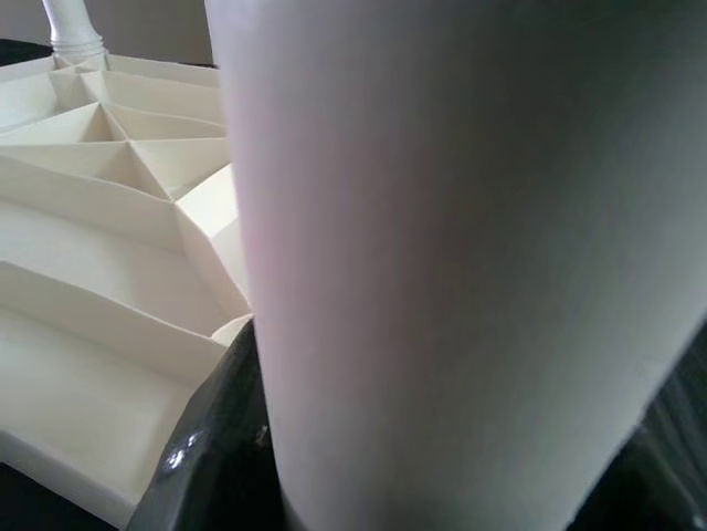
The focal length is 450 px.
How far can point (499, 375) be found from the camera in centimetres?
5.3

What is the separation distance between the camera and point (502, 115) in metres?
0.042

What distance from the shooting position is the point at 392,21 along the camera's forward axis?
4.1 cm

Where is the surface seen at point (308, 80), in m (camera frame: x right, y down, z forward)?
(-0.005, -0.019, 0.046)

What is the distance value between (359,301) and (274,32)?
0.100ft

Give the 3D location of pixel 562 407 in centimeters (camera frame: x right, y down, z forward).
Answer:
(2.6, 1.8, 5.5)

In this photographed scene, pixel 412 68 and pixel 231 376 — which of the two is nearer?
pixel 412 68

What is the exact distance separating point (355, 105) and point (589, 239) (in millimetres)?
28

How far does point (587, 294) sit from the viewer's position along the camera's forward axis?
48mm

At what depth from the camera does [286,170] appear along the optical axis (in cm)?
5.2

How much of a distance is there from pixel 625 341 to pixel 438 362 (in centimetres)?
2.3

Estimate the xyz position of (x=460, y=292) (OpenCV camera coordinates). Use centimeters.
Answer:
(1.2, 0.4, 4.9)

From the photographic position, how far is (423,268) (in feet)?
0.161

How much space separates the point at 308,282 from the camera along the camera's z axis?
0.181 ft

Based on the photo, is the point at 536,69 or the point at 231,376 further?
the point at 231,376

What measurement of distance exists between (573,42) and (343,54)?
2.1cm

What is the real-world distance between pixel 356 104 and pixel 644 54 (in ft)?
0.086

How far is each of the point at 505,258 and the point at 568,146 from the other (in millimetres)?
13

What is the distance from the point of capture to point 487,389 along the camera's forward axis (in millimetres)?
54

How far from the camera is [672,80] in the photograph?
1.56 inches
